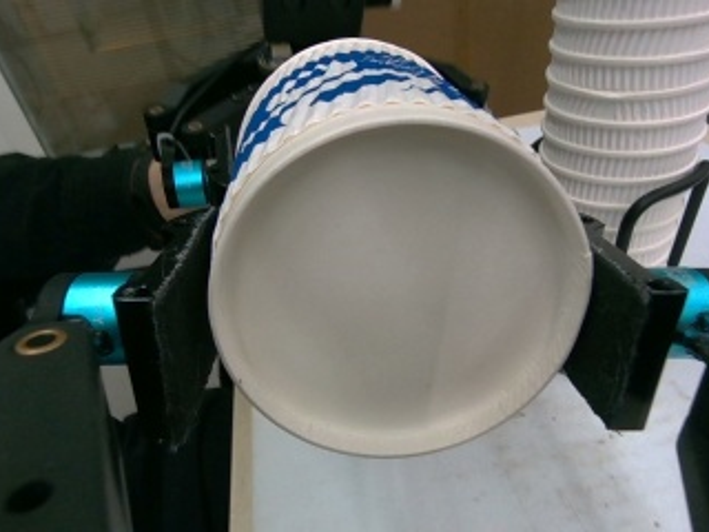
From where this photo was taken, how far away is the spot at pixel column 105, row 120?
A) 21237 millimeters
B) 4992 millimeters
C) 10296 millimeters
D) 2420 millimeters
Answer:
D
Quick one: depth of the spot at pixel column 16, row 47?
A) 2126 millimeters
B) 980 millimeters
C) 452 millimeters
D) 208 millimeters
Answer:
A
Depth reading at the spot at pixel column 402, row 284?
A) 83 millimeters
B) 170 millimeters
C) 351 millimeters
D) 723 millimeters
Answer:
A
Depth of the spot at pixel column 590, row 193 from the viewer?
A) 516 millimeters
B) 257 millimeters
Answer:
B
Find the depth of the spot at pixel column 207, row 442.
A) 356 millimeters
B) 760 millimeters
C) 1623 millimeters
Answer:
A
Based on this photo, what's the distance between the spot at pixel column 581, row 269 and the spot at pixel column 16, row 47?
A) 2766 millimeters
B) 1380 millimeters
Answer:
A
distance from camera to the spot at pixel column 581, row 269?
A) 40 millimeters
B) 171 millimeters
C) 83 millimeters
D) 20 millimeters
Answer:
C
